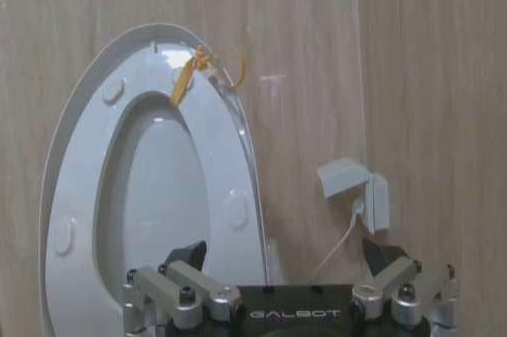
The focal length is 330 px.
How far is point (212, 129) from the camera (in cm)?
58.4
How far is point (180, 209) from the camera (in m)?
0.615
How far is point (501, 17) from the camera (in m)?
0.401
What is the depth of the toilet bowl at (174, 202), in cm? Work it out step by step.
Actual size ≈ 38.4 cm
Edges: (40, 211), (259, 197)
Size in pixels = √((259 − 40)² + (211 − 197)²) = 219 px
Distance from the camera = focal length × actual size ÷ size in pixels = 330 × 38.4 ÷ 219 = 57.9 cm
